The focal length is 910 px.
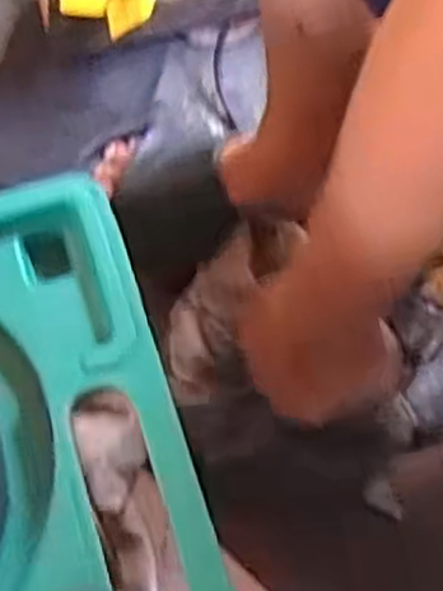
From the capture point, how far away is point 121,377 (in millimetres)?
323

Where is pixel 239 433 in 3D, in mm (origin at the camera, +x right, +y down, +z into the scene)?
(12, 95, 633)

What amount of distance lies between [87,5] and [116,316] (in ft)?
1.323

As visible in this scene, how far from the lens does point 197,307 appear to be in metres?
0.640

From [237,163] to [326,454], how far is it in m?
0.213

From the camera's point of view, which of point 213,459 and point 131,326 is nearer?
point 131,326

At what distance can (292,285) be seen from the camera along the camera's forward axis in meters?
0.487

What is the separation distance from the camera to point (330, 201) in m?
0.452

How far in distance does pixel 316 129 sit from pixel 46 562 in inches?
13.44

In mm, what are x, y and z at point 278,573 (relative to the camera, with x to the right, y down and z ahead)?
(37, 190, 634)

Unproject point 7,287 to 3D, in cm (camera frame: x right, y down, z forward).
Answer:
(-8.4, -0.3, 34.6)

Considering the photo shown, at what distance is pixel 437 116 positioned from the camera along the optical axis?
0.367m

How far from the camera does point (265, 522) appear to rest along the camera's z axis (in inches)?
25.05

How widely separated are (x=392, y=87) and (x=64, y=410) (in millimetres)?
179

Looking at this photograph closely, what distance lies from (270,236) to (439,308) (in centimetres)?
13.4

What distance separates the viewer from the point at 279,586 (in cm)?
63.2

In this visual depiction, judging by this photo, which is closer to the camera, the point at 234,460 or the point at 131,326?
the point at 131,326

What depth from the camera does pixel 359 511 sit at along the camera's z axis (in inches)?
25.99

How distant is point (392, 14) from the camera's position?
36.3 cm

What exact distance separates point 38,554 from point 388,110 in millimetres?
217
